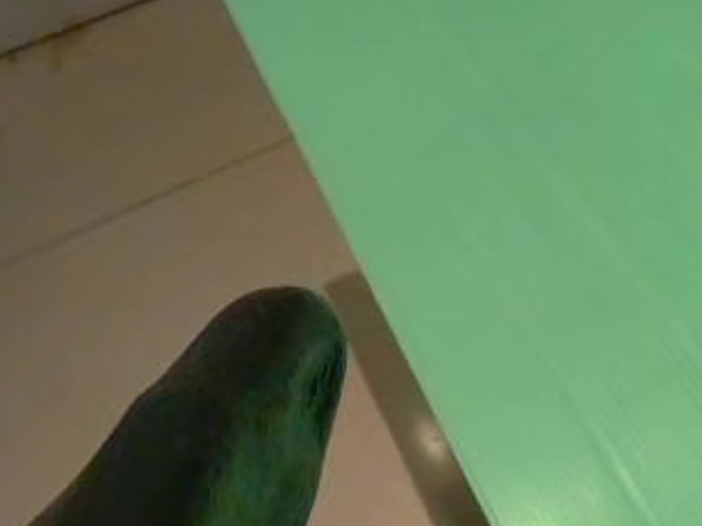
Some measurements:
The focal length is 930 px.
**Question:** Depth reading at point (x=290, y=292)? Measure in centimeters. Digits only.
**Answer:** 9.5

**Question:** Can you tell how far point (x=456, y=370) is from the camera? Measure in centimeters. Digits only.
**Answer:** 28.7

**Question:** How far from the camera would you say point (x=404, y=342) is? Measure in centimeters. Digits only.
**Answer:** 29.9

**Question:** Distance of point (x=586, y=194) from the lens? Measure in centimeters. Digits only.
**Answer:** 31.7

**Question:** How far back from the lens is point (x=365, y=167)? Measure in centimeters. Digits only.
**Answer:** 35.4

